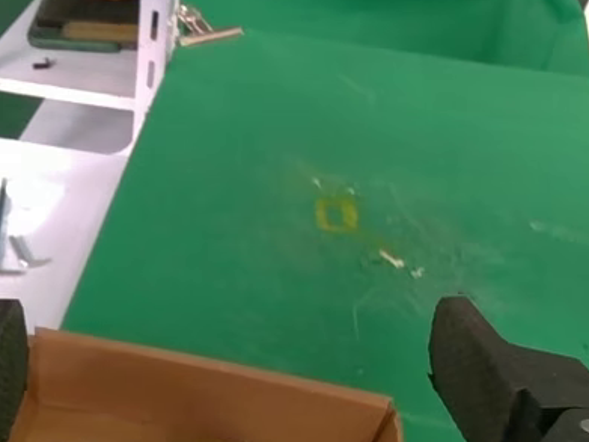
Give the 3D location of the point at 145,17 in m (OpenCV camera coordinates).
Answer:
(-0.142, -0.191, 0.620)

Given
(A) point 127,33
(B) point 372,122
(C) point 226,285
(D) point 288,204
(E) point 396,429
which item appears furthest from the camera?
(A) point 127,33

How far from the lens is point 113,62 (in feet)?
5.192

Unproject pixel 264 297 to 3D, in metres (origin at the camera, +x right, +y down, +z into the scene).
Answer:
(-0.020, 0.049, 0.419)

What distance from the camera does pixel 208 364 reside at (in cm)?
30.5

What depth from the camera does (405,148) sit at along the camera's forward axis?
0.583 meters

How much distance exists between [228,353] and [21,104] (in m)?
1.750

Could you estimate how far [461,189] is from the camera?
550 millimetres

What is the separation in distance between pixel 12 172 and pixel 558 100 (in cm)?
54.8

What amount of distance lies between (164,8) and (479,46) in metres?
0.776

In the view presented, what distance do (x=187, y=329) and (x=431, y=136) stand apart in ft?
1.028

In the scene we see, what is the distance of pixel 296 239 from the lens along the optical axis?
18.40 inches

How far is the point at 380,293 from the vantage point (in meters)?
0.442

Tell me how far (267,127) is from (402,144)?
0.116m

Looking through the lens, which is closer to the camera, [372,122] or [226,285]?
[226,285]

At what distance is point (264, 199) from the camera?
0.495 m

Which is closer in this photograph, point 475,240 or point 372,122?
point 475,240

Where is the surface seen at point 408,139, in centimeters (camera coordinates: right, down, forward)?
(9.4, -6.8, 59.5)

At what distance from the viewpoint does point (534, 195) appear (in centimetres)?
56.2

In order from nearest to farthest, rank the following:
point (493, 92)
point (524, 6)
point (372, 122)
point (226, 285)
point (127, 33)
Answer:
1. point (226, 285)
2. point (372, 122)
3. point (493, 92)
4. point (524, 6)
5. point (127, 33)

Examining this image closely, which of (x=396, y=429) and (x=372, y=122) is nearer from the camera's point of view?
(x=396, y=429)

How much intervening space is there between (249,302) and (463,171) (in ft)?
0.800

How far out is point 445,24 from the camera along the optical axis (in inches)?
47.82
